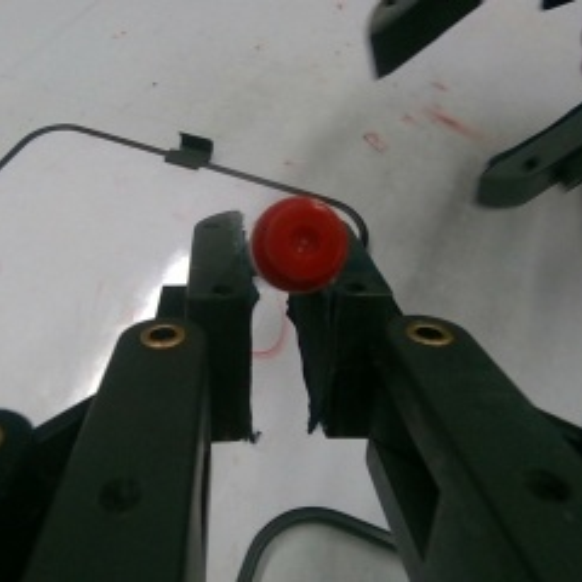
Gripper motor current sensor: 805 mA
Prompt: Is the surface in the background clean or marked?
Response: It is marked with some reddish smudges and specks.

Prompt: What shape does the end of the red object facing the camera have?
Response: It is round, like a circle.

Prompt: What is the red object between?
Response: The two gripper fingers

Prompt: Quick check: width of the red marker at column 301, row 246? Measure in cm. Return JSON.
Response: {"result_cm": 1.5}

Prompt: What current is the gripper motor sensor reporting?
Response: 805 mA

